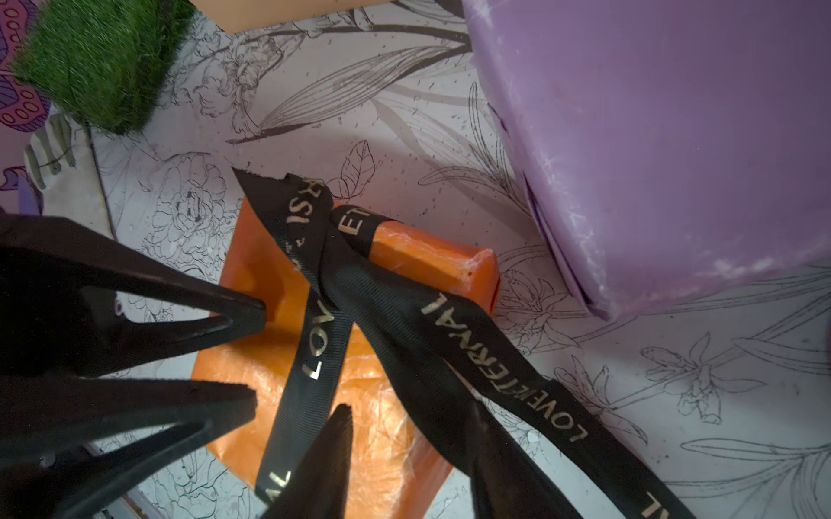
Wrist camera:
forward distance from the gripper tips along the gripper's pointing direction to the black lettered ribbon @ x=425, y=327	0.02 meters.
left-right and up-down from the tool axis to the black lettered ribbon @ x=425, y=327	0.01 meters to the right, 0.02 meters up.
planar fingertip move to the lilac box @ x=662, y=107	0.08 meters to the right, 0.09 meters up.
